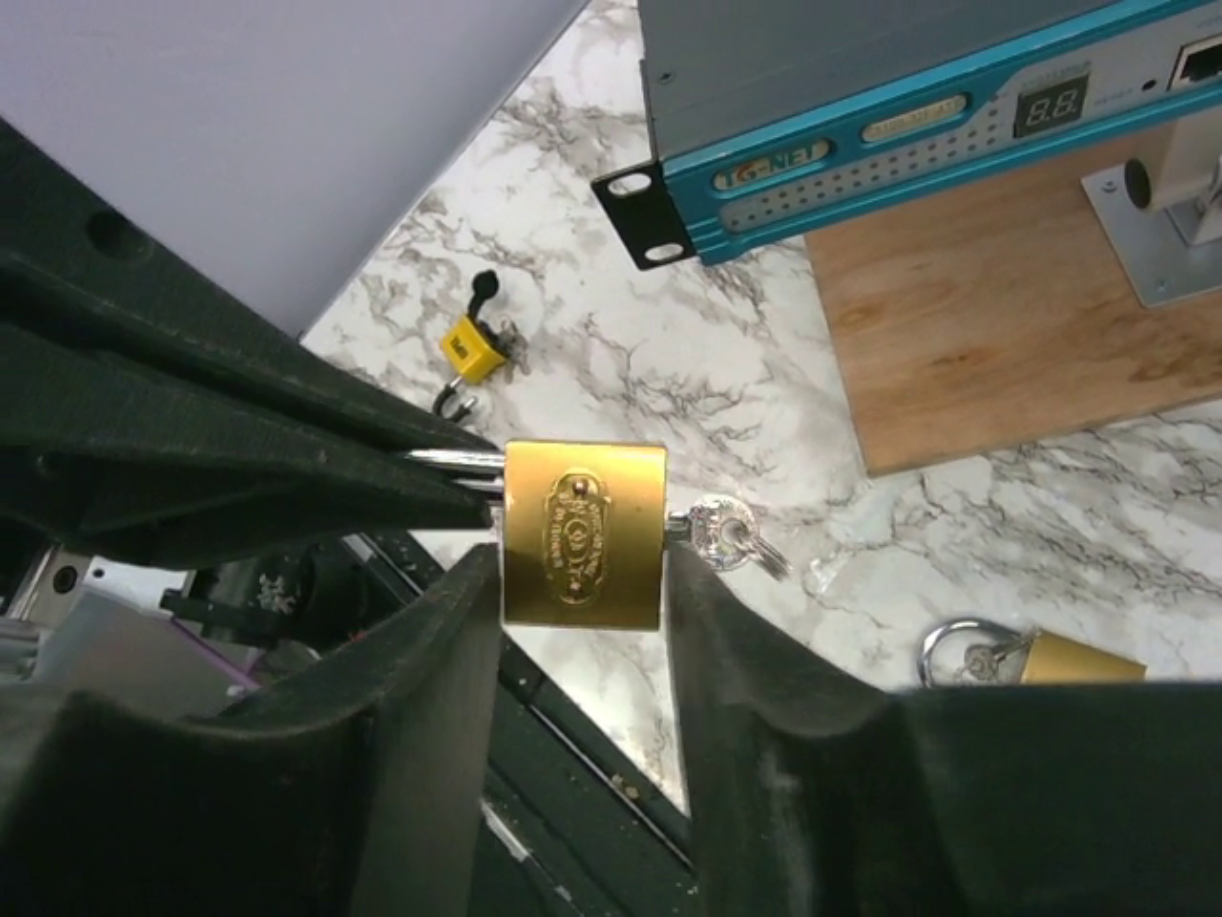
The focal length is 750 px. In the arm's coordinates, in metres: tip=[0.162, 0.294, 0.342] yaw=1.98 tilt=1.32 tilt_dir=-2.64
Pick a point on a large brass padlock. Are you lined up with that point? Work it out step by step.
Large brass padlock: at (1037, 658)
Spot straight below the gripper: (585, 561)
Error right in the picture ≈ 0.120 m
Error up in the picture ≈ 0.023 m (as if seen from straight overhead; perspective puts the point's pixel below the landing spot)
Picture right, in the arm's axes = (cos(yaw), sin(yaw)) = (cos(1.98), sin(1.98)) = (-0.398, 0.917)
Picture up, in the arm's axes = (-sin(yaw), cos(yaw)) = (-0.917, -0.398)
Move = error right × picture right + error up × picture up = 0.120 × (-0.398, 0.917) + 0.023 × (-0.917, -0.398) = (-0.069, 0.101) m
Target = tip + move = (0.162, 0.294) + (-0.069, 0.101) = (0.093, 0.395) m
Length of the move = √((-0.069)² + 0.101²) = 0.122 m
Lined up (within 0.02 m)? 0.122 ≥ 0.02, so no
